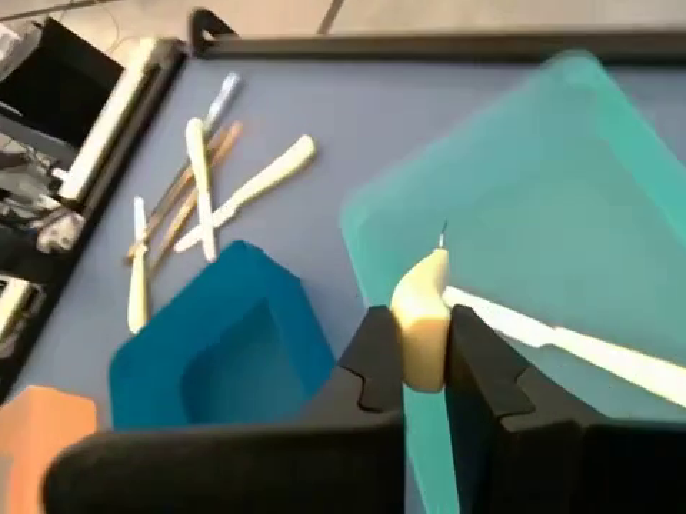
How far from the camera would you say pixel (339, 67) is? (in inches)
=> 19.5in.
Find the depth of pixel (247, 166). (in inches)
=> 20.9in.
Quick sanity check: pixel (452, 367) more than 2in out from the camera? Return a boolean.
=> True
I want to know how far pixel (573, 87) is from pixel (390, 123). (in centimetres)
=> 15.8cm.
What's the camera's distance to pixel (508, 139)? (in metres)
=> 0.348m.
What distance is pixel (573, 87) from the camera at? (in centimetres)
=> 32.8cm.
